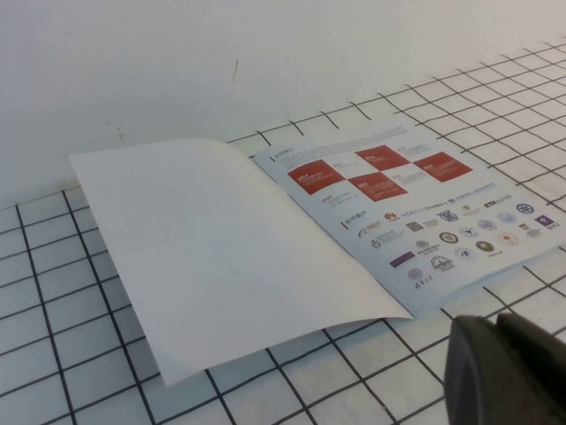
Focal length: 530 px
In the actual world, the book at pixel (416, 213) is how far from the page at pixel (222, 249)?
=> 21.1 centimeters
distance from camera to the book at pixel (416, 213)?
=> 54.4 centimeters
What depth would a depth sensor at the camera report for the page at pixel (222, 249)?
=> 44.9 centimeters
